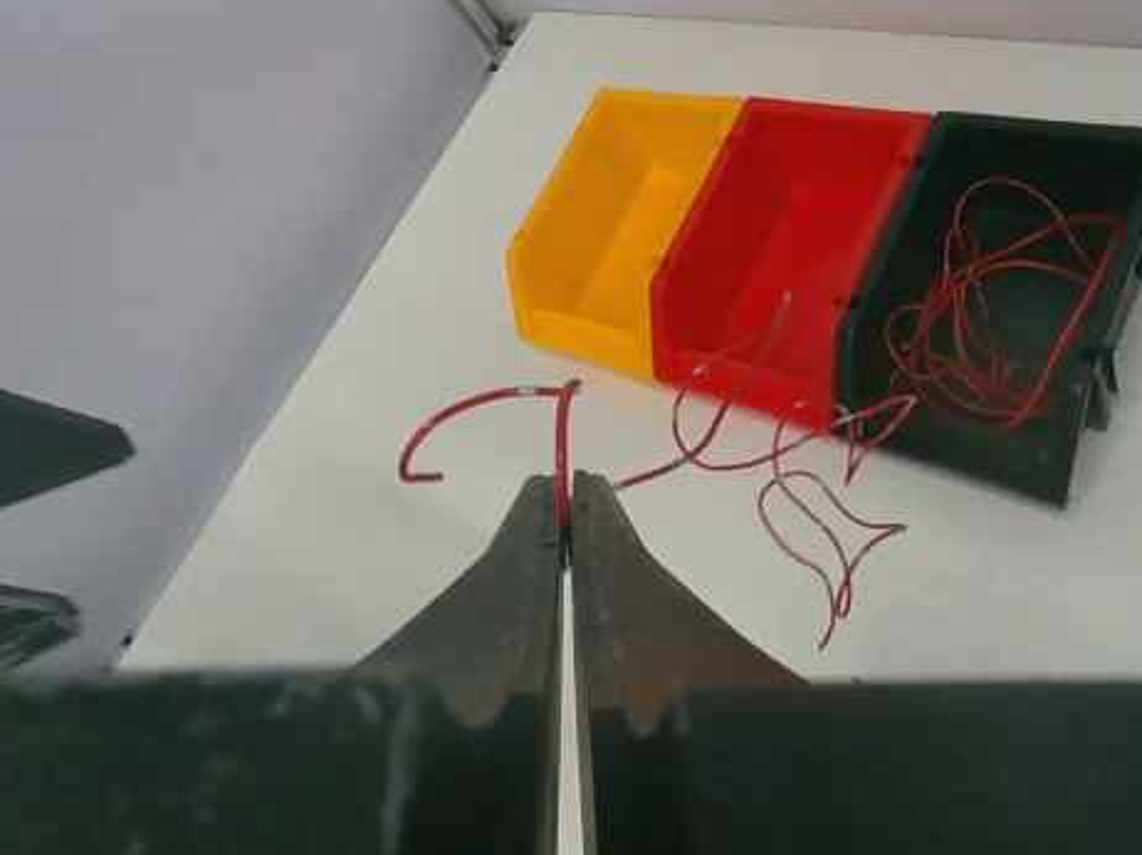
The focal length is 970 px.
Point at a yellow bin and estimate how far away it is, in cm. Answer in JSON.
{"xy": [587, 250], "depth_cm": 69.1}
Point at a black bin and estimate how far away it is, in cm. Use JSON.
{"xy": [1086, 169], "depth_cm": 48.7}
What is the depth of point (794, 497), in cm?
54.5
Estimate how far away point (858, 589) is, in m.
0.51
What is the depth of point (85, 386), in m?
0.76
